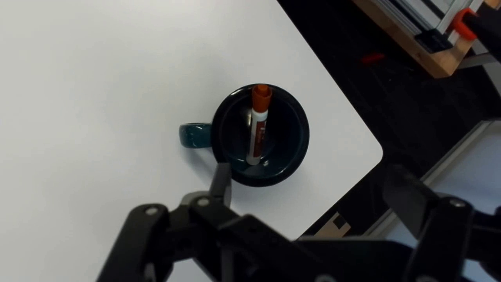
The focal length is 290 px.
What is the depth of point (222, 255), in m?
0.097
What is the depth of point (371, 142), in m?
0.410
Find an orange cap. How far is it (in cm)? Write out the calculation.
Position in the image: (261, 91)
Opposite edges: (262, 84), (262, 112)
Span in the image = 112 − 84 = 28 px
True span ≈ 2.8 cm
Distance from the camera = focal length × true span / span in the image = 290 × 2.8 / 28 = 29.0 cm
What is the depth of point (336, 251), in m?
0.090
